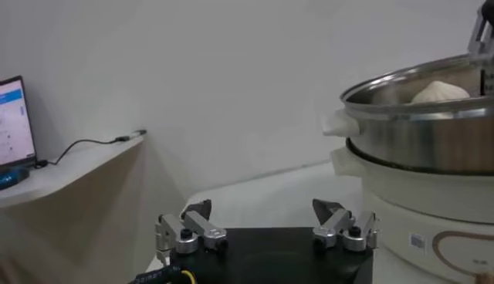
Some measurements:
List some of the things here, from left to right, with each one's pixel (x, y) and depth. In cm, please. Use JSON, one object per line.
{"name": "blue computer mouse", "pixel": [11, 177], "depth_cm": 49.9}
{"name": "laptop", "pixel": [17, 147], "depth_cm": 70.5}
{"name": "stainless steel steamer pot", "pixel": [456, 136], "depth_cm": 22.6}

